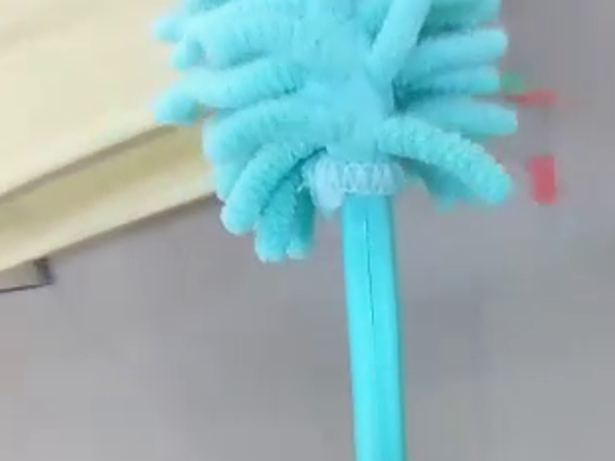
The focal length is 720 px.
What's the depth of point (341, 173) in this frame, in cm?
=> Estimated at 12.5 cm.
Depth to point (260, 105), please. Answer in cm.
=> I'd estimate 13.0 cm.
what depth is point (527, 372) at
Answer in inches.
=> 21.4 in.
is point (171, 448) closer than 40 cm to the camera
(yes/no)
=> no
